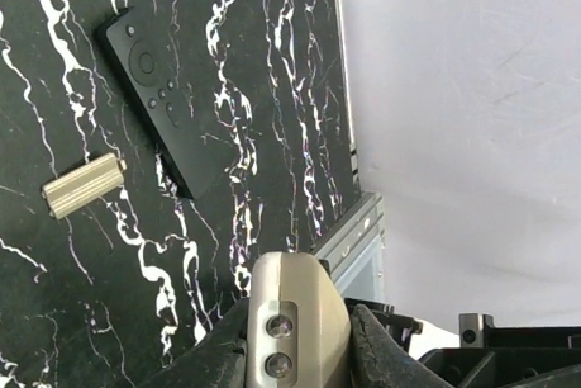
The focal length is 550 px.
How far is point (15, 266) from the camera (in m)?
0.33
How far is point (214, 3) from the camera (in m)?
0.46
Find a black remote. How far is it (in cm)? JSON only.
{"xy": [137, 53], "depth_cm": 37.7}
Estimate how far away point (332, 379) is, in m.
0.11
